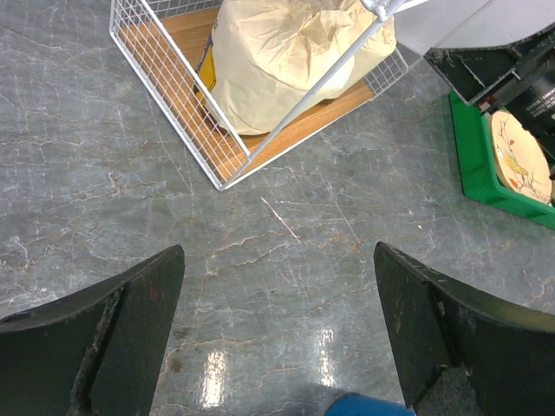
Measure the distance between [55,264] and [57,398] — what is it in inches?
9.14

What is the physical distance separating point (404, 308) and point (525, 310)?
0.04 metres

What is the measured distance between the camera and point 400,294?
109 millimetres

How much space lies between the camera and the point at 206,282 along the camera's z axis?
321 millimetres

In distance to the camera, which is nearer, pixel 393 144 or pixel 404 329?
pixel 404 329

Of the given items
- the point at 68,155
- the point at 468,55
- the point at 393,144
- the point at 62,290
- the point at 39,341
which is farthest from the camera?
the point at 393,144

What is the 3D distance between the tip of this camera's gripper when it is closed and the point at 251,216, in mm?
218

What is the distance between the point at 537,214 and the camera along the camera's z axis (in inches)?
24.51

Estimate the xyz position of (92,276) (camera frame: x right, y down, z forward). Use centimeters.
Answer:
(-15.7, 5.5, 27.7)

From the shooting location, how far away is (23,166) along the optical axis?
0.903ft

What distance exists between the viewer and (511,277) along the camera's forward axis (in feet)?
1.88

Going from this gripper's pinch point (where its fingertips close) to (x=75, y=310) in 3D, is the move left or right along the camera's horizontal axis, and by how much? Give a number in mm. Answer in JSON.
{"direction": "left", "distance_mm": 50}

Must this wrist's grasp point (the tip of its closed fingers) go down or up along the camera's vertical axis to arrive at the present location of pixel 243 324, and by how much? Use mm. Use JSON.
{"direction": "down", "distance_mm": 93}

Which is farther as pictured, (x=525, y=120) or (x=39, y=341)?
(x=525, y=120)

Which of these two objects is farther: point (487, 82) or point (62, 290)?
point (487, 82)

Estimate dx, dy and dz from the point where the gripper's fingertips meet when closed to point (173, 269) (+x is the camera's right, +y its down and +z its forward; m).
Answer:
(-0.043, 0.007, -0.009)

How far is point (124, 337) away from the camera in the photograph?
3.98 inches

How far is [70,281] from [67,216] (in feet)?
0.18

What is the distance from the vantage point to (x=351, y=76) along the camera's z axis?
1.284 feet

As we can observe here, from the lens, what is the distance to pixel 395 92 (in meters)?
0.56

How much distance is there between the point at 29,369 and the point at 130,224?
0.825 feet

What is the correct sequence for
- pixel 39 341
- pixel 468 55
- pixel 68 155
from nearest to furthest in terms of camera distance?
pixel 39 341 < pixel 68 155 < pixel 468 55

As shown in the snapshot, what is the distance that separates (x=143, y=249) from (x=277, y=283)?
0.453 ft

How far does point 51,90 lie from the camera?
302mm

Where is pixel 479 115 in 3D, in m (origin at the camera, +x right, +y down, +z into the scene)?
(0.334, -0.158, 0.567)

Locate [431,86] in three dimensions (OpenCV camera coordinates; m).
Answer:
(0.276, -0.228, 0.623)

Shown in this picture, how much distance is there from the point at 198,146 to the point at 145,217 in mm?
90
